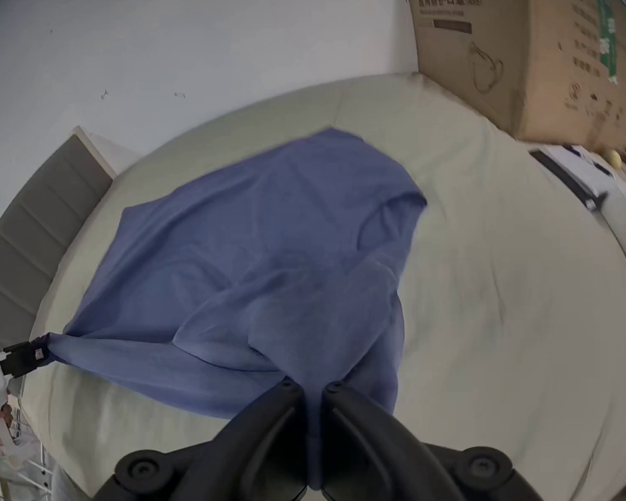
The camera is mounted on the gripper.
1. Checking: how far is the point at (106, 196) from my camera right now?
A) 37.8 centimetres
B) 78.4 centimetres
B)
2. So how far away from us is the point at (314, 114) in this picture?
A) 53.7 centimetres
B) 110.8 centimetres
A)
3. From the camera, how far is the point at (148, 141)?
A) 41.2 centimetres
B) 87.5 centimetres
B)
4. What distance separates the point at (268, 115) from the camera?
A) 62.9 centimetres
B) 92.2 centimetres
A)
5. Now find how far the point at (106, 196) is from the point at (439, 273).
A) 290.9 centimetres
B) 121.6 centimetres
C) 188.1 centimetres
B)
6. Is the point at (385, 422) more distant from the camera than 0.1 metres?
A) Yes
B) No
B)
